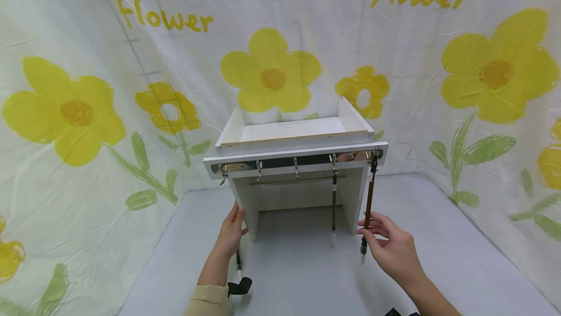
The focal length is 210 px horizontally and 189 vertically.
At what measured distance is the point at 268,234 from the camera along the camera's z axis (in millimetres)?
666

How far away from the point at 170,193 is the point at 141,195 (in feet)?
0.459

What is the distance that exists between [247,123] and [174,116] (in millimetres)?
222

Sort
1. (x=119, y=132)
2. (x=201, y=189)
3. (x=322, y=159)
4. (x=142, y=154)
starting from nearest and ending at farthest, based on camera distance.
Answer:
(x=322, y=159)
(x=119, y=132)
(x=142, y=154)
(x=201, y=189)

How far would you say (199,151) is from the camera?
0.743 meters

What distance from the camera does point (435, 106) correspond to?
624 millimetres

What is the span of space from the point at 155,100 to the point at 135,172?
24.6 centimetres

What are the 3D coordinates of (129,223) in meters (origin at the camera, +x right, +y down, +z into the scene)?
(-0.431, 0.201, 0.581)

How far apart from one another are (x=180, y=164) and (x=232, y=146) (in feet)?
1.429

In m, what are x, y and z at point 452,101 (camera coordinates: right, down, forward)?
(0.471, -0.175, 0.580)

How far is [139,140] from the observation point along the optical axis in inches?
25.77

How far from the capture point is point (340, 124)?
61.8cm

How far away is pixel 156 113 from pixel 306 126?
45.7 centimetres

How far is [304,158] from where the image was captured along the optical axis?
0.460 m

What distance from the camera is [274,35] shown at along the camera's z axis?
0.528m

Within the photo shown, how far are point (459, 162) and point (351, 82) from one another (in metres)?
0.413

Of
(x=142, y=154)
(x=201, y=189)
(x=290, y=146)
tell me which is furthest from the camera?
(x=201, y=189)

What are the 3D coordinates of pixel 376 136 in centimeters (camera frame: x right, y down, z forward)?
(31.2, -8.0, 69.5)

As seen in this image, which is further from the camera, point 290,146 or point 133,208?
point 133,208

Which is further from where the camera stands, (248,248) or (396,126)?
(396,126)

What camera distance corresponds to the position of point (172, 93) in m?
0.607

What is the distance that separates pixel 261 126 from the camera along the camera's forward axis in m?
0.664

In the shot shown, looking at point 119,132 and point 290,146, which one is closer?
point 290,146
